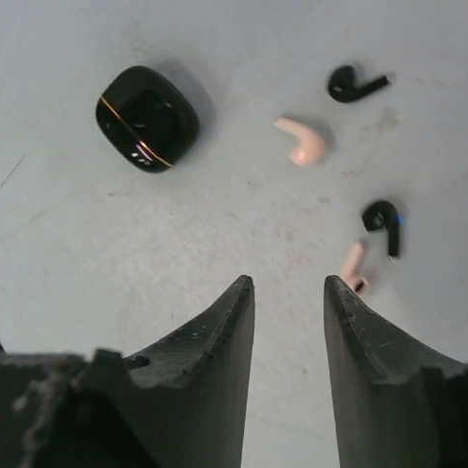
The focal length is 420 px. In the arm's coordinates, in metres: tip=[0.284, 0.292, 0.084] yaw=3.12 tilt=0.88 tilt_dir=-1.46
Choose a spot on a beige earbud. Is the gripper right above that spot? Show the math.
Beige earbud: pixel (310, 150)
Spot straight below the gripper: (312, 265)
Gap right in the image: about 0.001 m
Gap up in the image: about 0.060 m
Image right, in the arm's axes = (cos(yaw), sin(yaw)) = (cos(3.12), sin(3.12)) = (-1.000, 0.022)
Image up, in the arm's axes = (-sin(yaw), cos(yaw)) = (-0.022, -1.000)
Move = gap right * image right + gap up * image up = 0.001 * (-1.000, 0.022) + 0.060 * (-0.022, -1.000) = (-0.002, -0.060) m
New position = tip + move = (0.284, 0.292) + (-0.002, -0.060) = (0.282, 0.232) m
Distance to move = sqrt((-0.002)^2 + (-0.060)^2) = 0.060 m
Lined up (within 0.02 m)? 0.060 >= 0.02, so no
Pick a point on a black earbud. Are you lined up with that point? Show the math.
Black earbud: pixel (381, 218)
Spot straight below the gripper: (312, 265)
Gap right in the image: about 0.036 m
Gap up in the image: about 0.024 m
Image right, in the arm's axes = (cos(yaw), sin(yaw)) = (cos(3.12), sin(3.12)) = (-1.000, 0.022)
Image up, in the arm's axes = (-sin(yaw), cos(yaw)) = (-0.022, -1.000)
Move = gap right * image right + gap up * image up = 0.036 * (-1.000, 0.022) + 0.024 * (-0.022, -1.000) = (-0.037, -0.023) m
New position = tip + move = (0.284, 0.292) + (-0.037, -0.023) = (0.247, 0.269) m
Distance to move = sqrt((-0.037)^2 + (-0.023)^2) = 0.044 m
Lined up (within 0.02 m)? 0.044 >= 0.02, so no
